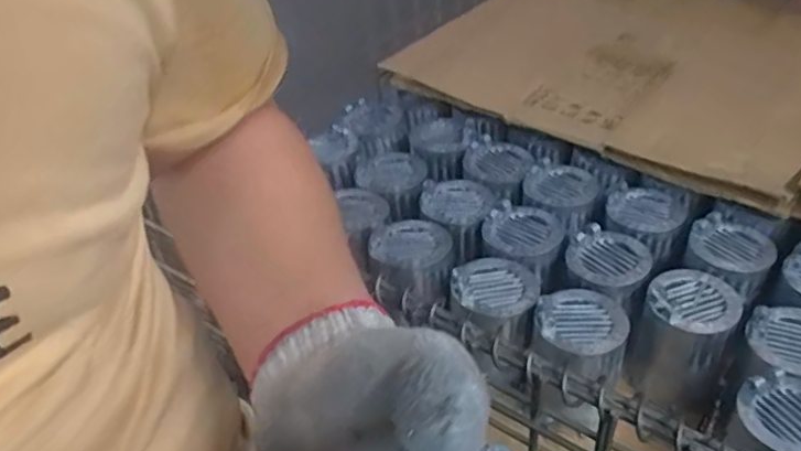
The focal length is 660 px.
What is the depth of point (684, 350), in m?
0.62
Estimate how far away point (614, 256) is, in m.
0.68
